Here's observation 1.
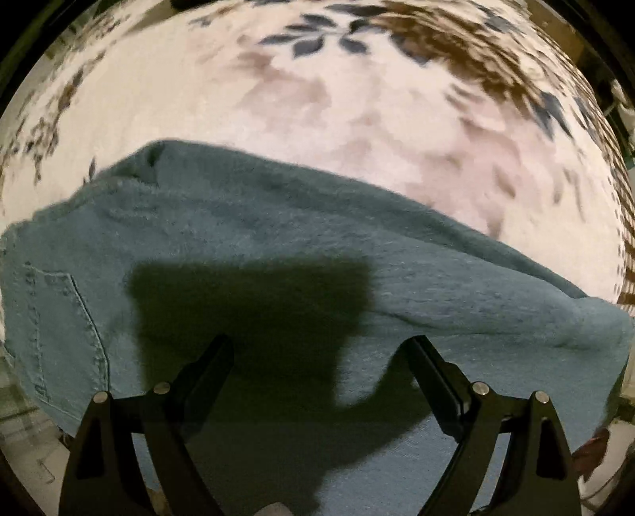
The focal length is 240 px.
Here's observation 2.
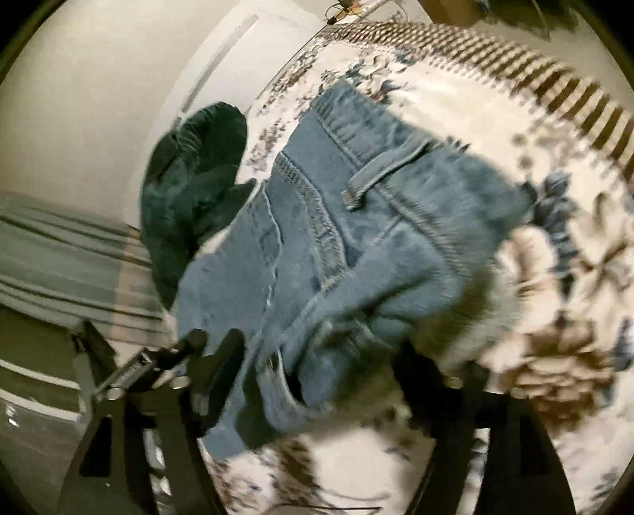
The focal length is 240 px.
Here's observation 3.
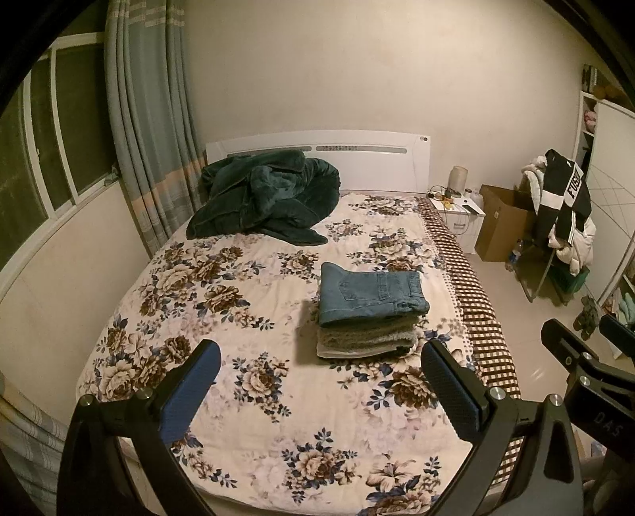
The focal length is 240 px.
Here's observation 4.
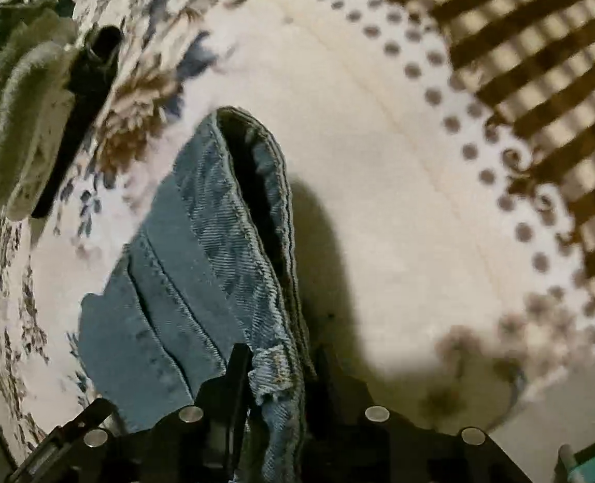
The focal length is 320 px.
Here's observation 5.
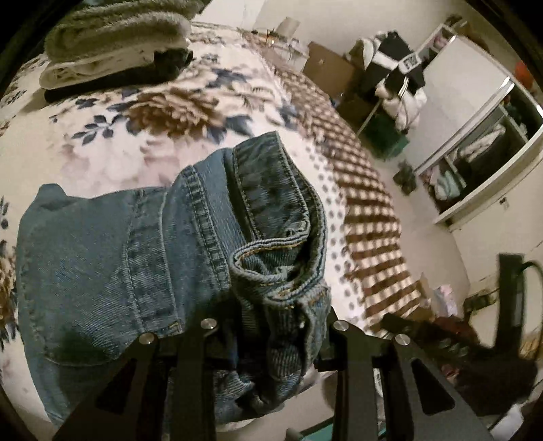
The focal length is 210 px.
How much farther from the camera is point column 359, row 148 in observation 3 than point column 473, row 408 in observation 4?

1590mm.

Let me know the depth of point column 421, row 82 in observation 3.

1394mm.

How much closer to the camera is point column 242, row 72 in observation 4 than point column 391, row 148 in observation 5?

1595mm.

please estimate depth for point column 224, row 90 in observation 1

148mm.

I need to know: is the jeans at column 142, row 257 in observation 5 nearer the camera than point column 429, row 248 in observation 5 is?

Yes.

